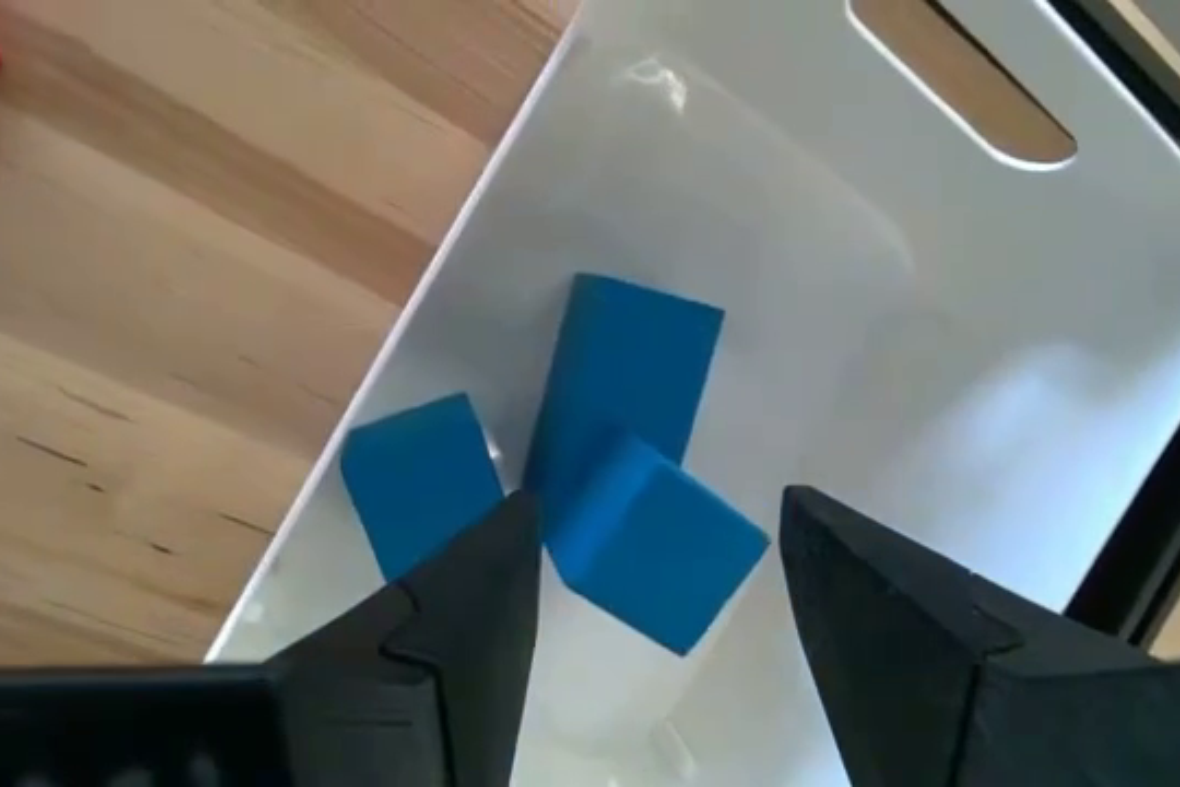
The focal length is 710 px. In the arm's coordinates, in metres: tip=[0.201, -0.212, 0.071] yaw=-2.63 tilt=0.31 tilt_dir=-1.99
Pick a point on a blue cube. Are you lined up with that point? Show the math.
Blue cube: at (639, 335)
Where the gripper would land: (588, 435)
Offset right in the image ≈ 0.014 m
Offset up in the image ≈ 0.022 m
Image right, in the arm's axes = (cos(yaw), sin(yaw)) = (cos(-2.63), sin(-2.63)) = (-0.872, -0.490)
Image up, in the arm's axes = (-sin(yaw), cos(yaw)) = (0.490, -0.872)
Move = offset right × image right + offset up × image up = 0.014 × (-0.872, -0.490) + 0.022 × (0.490, -0.872) = (-0.001, -0.026) m
Target = tip + move = (0.201, -0.212) + (-0.001, -0.026) = (0.200, -0.238) m
Distance to move = √((-0.001)² + (-0.026)²) = 0.026 m
Lined up (within 0.02 m)? 0.026 ≥ 0.02, so no
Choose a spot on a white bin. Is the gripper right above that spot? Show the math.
White bin: at (977, 298)
Where the gripper would land: (588, 435)
Offset right in the image ≈ 0.116 m
Offset up in the image ≈ 0.030 m
Image right, in the arm's axes = (cos(yaw), sin(yaw)) = (cos(-2.63), sin(-2.63)) = (-0.872, -0.490)
Image up, in the arm's axes = (-sin(yaw), cos(yaw)) = (0.490, -0.872)
Move = offset right × image right + offset up × image up = 0.116 × (-0.872, -0.490) + 0.030 × (0.490, -0.872) = (-0.086, -0.083) m
Target = tip + move = (0.201, -0.212) + (-0.086, -0.083) = (0.115, -0.295) m
Distance to move = √((-0.086)² + (-0.083)²) = 0.120 m
Lined up (within 0.02 m)? 0.120 ≥ 0.02, so no
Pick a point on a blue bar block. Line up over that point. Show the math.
Blue bar block: at (416, 457)
Where the gripper would land: (588, 435)
Offset right in the image ≈ -0.037 m
Offset up in the image ≈ -0.003 m
Image right, in the arm's axes = (cos(yaw), sin(yaw)) = (cos(-2.63), sin(-2.63)) = (-0.872, -0.490)
Image up, in the arm's axes = (-sin(yaw), cos(yaw)) = (0.490, -0.872)
Move = offset right × image right + offset up × image up = -0.037 × (-0.872, -0.490) + (-0.003) × (0.490, -0.872) = (0.031, 0.021) m
Target = tip + move = (0.201, -0.212) + (0.031, 0.021) = (0.232, -0.191) m
Distance to move = √(0.031² + 0.021²) = 0.037 m
Lined up to begin with (within 0.02 m)? 0.037 ≥ 0.02, so no
